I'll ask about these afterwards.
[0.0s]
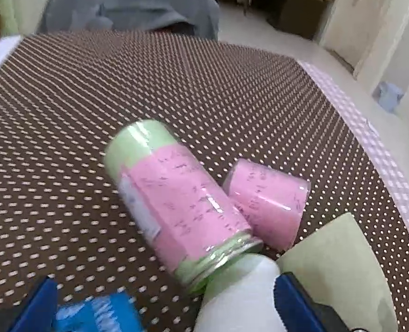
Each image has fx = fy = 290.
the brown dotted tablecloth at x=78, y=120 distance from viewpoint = 31.8 centimetres.
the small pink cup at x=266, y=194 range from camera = 23.0 centimetres.
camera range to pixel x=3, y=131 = 27.9 centimetres.
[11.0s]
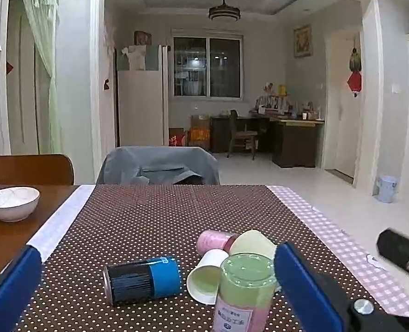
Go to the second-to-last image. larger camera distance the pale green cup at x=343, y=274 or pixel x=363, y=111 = Pixel x=363, y=111.
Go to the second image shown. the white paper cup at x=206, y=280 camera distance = 42.4 centimetres.
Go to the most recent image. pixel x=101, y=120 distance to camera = 257.4 centimetres.
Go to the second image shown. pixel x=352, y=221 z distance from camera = 237.0 centimetres.
